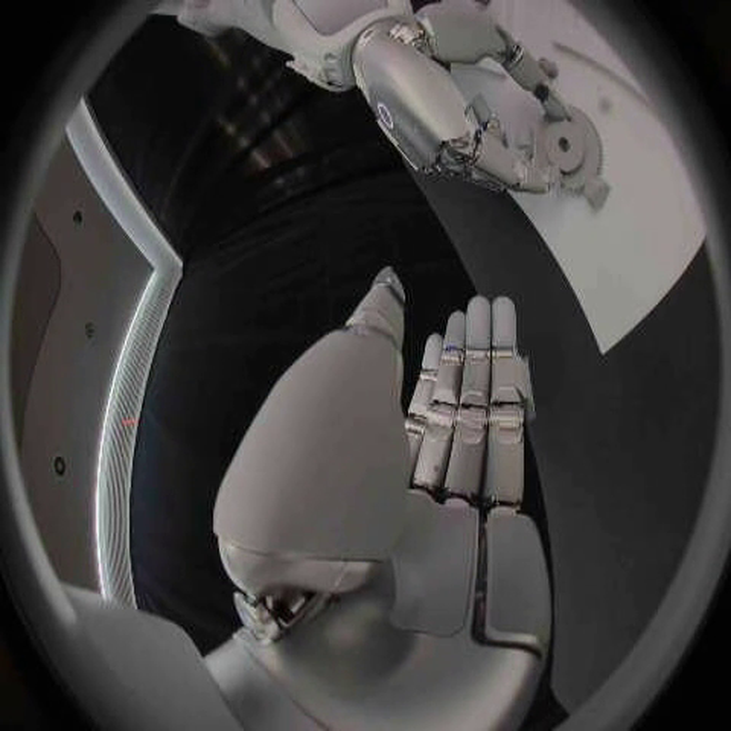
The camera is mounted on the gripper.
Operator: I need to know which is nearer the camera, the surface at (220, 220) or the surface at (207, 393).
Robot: surface at (207, 393)
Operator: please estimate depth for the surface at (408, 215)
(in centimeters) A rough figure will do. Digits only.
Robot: 108
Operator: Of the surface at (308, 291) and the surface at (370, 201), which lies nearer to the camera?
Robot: surface at (308, 291)
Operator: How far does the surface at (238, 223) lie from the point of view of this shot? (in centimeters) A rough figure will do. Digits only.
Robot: 142
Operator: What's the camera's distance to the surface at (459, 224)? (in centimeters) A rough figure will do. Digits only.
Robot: 30
